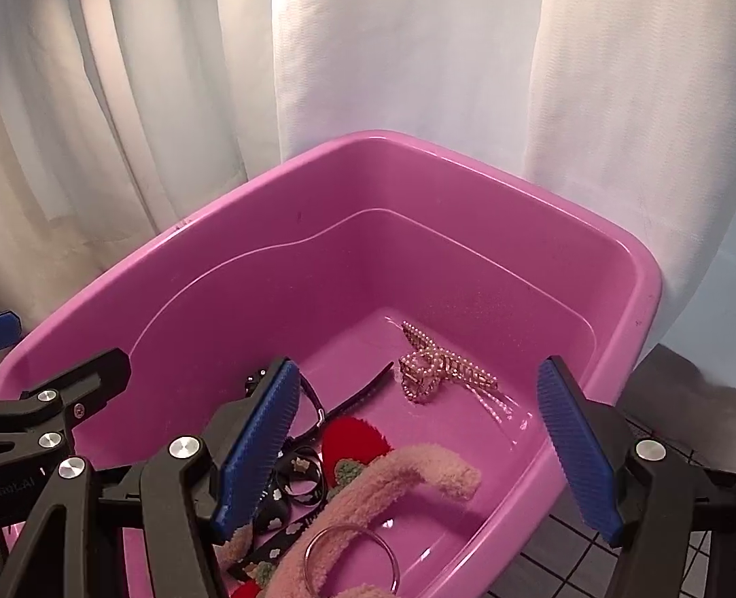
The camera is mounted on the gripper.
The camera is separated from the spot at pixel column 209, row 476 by 75 mm.
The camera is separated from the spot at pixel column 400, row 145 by 295 mm.
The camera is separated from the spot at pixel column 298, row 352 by 379 mm.
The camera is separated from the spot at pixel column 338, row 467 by 284 mm.
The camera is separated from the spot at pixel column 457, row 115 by 290 mm.
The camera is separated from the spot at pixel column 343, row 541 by 259 mm.
